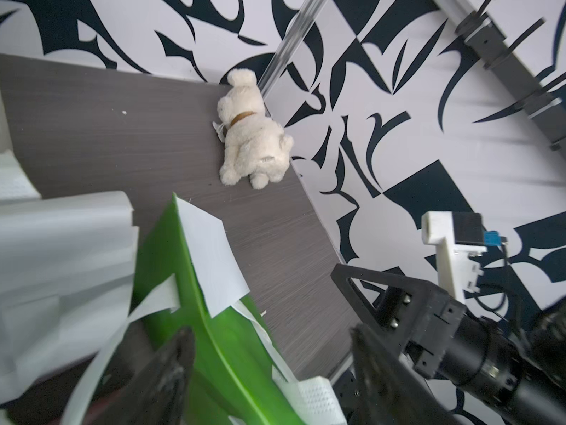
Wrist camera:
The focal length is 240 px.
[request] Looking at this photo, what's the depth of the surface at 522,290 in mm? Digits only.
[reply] 468
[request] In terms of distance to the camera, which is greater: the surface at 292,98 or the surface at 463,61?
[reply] surface at 292,98
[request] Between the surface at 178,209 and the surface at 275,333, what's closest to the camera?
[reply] surface at 178,209
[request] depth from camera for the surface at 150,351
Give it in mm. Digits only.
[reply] 328
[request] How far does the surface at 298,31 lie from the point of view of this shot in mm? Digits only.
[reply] 651
